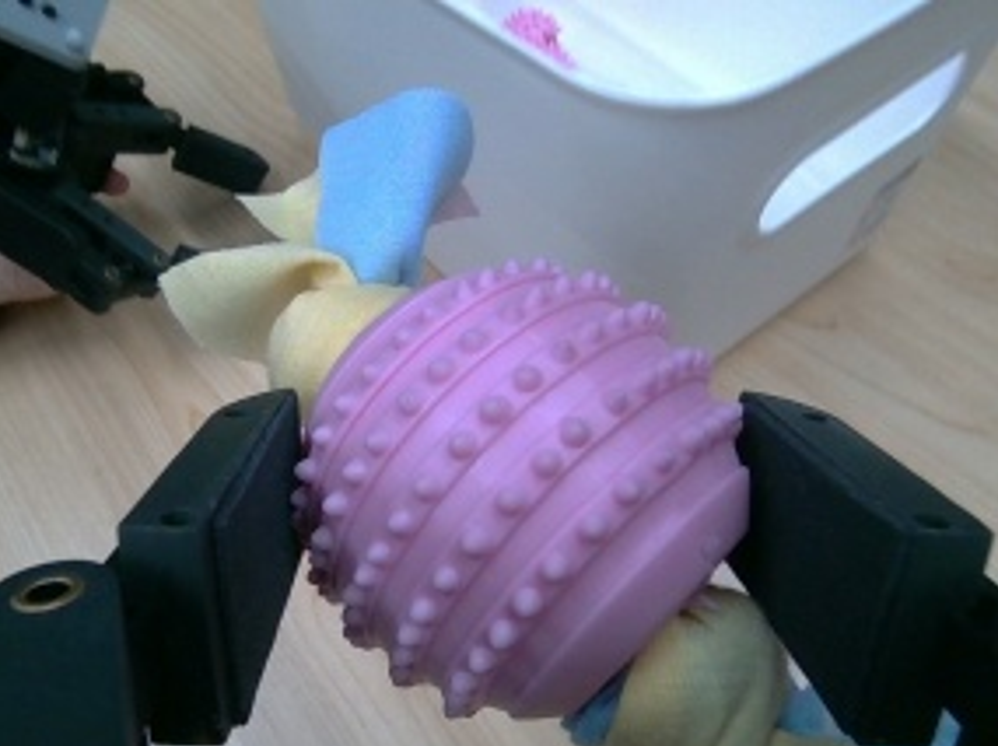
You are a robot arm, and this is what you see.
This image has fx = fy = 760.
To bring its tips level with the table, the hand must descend 16 cm.
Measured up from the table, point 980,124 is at 0 cm.
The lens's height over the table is 26 cm.
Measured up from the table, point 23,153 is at 9 cm.
